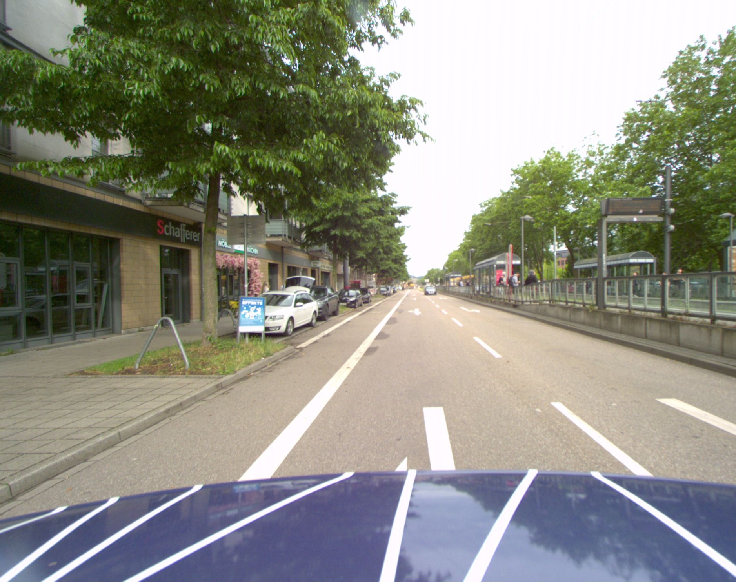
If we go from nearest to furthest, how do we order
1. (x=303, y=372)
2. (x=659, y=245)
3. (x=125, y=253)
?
(x=303, y=372)
(x=125, y=253)
(x=659, y=245)

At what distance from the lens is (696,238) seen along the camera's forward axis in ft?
112

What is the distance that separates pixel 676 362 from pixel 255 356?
8689mm

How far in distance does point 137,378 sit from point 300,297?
708 centimetres

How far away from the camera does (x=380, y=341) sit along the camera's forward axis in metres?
11.1

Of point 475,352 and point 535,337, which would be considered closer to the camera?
point 475,352

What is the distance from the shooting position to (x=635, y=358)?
672 cm

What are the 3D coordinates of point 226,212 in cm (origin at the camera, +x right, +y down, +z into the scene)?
(-564, -322, 1554)

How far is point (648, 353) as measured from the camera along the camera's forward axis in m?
6.61

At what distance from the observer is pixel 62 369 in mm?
8012

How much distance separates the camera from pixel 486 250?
67496 millimetres

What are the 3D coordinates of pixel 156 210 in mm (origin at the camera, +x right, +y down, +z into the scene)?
(-6924, -2698, 13012)

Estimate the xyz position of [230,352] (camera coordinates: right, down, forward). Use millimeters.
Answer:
(-2999, 1380, 8509)

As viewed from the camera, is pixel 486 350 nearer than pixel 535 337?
Yes

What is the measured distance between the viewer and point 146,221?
12.8 m

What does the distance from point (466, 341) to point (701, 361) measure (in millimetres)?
5525

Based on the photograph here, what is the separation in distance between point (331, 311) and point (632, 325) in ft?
42.7

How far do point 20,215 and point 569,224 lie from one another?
135 feet

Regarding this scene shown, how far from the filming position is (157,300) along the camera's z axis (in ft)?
44.4

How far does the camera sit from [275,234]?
72.8ft

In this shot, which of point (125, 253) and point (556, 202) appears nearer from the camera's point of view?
point (125, 253)

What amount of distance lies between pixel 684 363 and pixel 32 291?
73.4 ft

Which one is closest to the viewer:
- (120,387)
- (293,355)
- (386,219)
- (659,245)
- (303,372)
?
(120,387)
